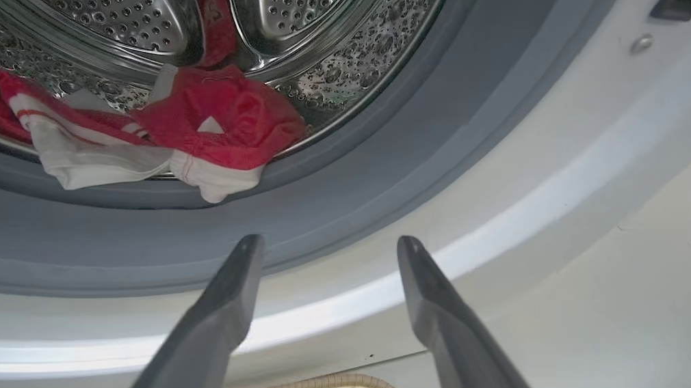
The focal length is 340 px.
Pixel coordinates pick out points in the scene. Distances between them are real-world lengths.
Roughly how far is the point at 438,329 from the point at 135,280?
149 mm

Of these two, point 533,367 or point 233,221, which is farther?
point 533,367

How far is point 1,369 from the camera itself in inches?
6.53

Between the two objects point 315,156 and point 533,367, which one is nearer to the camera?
point 315,156

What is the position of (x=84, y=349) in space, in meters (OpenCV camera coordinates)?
(-0.155, 0.092, 0.183)

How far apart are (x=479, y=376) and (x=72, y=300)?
0.19 m

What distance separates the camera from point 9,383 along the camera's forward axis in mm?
166

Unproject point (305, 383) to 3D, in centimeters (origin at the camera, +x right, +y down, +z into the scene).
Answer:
(-3.6, 17.0, 28.4)

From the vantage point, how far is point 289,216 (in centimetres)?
16.1

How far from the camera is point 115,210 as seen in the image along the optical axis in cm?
16.8

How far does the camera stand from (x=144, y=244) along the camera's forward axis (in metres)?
0.16

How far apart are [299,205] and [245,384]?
20.6 cm

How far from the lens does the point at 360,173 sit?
0.16 metres

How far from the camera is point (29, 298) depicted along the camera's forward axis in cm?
14.2

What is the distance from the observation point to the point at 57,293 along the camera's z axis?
144 millimetres

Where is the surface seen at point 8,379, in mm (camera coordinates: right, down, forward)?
(-188, 103, 165)

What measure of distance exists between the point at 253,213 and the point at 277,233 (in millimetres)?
17

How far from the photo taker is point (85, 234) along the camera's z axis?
155 mm

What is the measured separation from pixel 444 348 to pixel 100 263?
0.520 feet

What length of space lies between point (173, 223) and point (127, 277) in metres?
0.03
